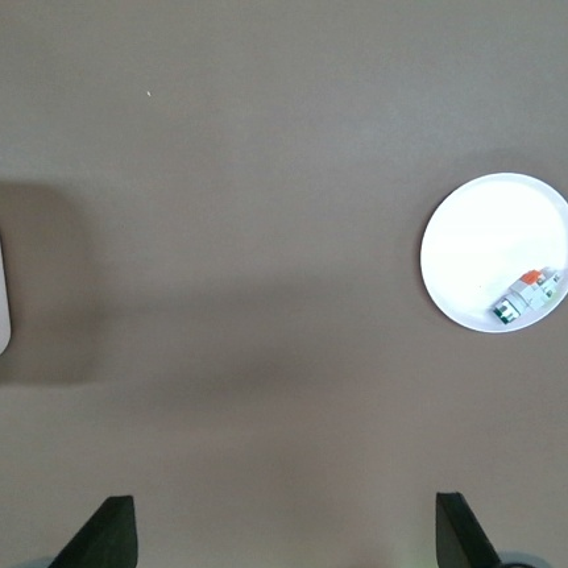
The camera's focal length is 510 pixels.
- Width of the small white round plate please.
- about 7.3 inches
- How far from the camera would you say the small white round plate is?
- about 23.4 inches
